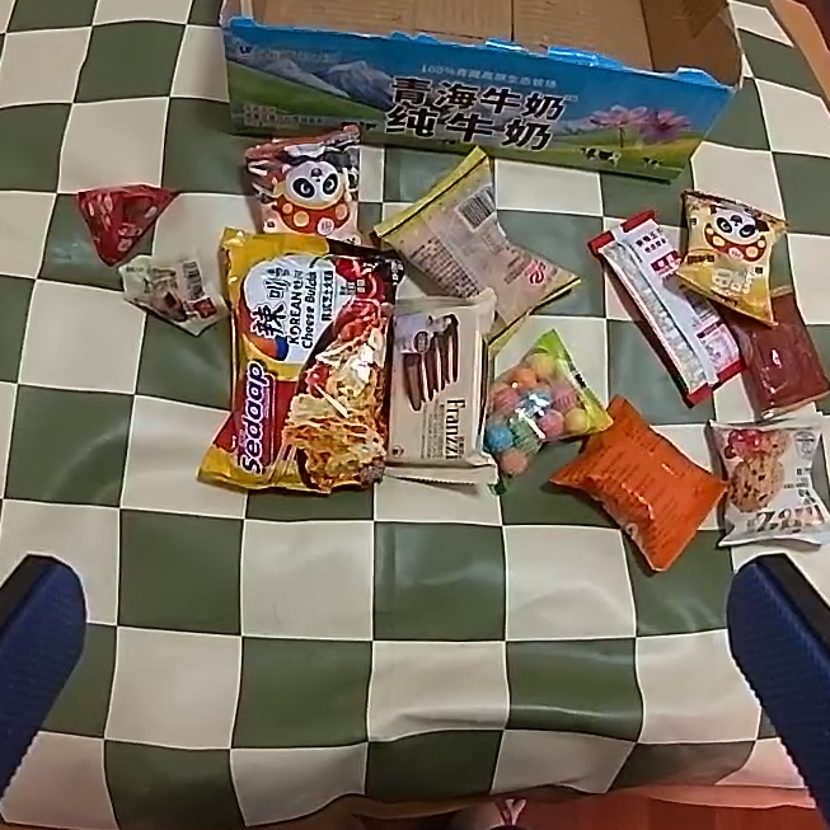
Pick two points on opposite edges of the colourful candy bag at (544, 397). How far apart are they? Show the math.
True size ≈ 6.7 cm
Endpoints: (485, 433), (580, 376)
Size in pixels = √((580 − 485)² + (433 − 376)²) = 111 px
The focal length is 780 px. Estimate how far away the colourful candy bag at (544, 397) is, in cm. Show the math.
Distance = focal length × true size / size in pixels = 780 × 6.7 / 111 = 47.1 cm
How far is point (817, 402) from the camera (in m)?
0.463
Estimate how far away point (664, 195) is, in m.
0.510
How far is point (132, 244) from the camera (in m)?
0.453
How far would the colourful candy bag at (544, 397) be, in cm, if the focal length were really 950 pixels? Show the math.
Distance = focal length × true size / size in pixels = 950 × 6.7 / 111 = 57.3 cm
